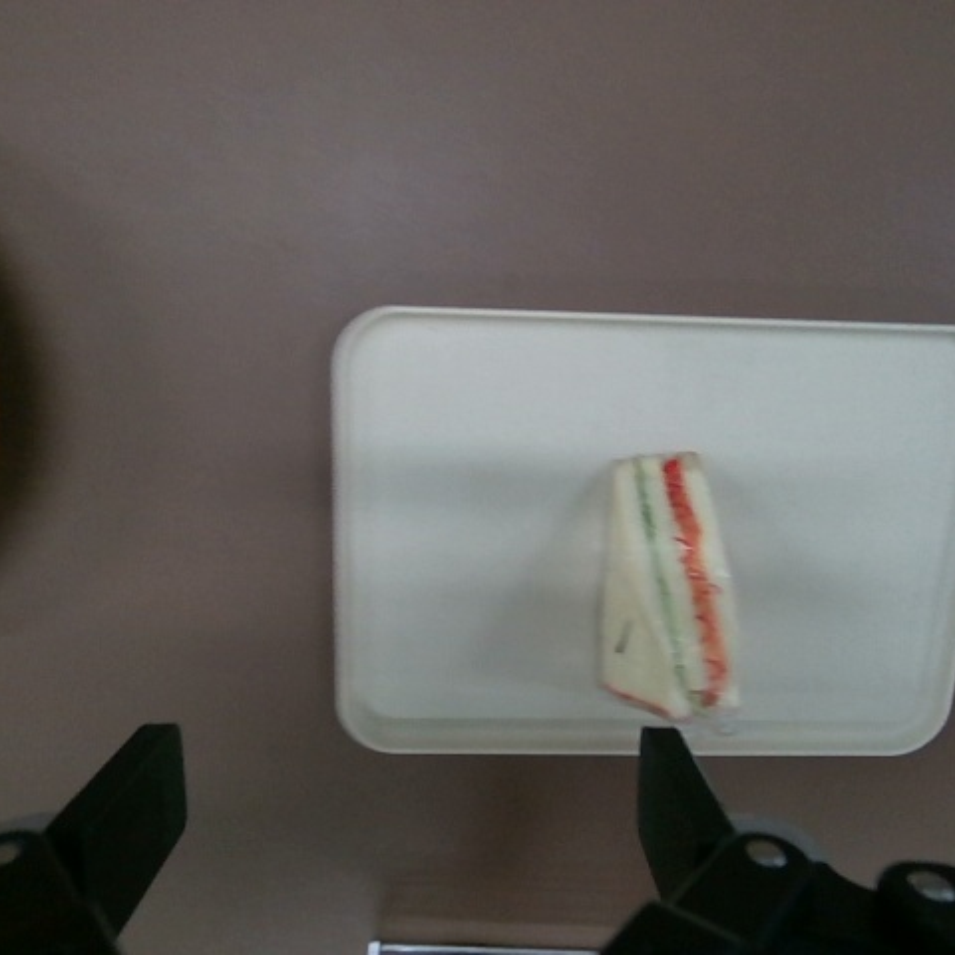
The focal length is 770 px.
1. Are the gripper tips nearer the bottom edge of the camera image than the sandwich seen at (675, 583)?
Yes
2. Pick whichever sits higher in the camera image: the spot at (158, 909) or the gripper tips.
The gripper tips
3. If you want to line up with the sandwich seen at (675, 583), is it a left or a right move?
Right
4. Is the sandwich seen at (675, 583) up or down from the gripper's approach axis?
Down
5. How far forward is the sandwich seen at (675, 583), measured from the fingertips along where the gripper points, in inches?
Approx. 9.3 in
